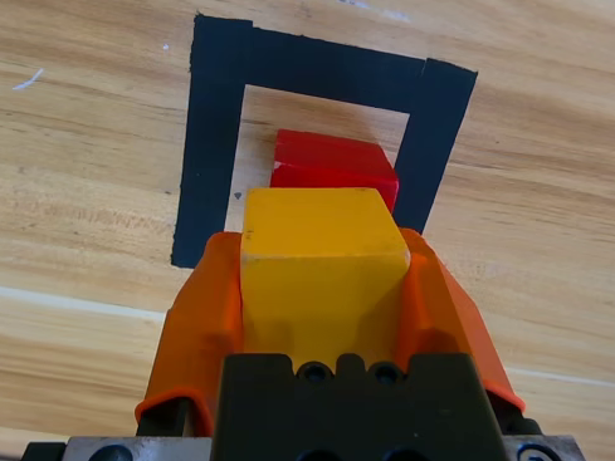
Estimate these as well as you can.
Operator: Please tell me the depth of the point at column 486, row 14 as seen from the camera. [centimetres] Answer in JSON.
Robot: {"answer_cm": 16.9}
Operator: Give me the depth of the yellow cube at column 323, row 259. [centimetres] Answer in JSON.
Robot: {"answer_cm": 11.7}
Operator: dist the black tape rectangle at column 209, row 97 to the red cube at column 333, row 168, in centimetres? Answer in JSON.
Robot: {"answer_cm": 6.0}
Operator: Camera-to-black tape rectangle at column 209, row 97 range, in centimetres? Answer in JSON.
Robot: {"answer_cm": 18.1}
Operator: Depth of the red cube at column 333, row 168 from the viewer, in centimetres? Answer in JSON.
Robot: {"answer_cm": 15.5}
Operator: Distance from camera: which is greater, the point at column 555, row 243 or the point at column 462, row 102? Answer in JSON.
Robot: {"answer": "point at column 555, row 243"}
Operator: How far apart, point to point, are the point at column 462, row 102 and the yellow cube at column 323, row 259, in centimetres? Answer in JSON.
Robot: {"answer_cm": 10.1}
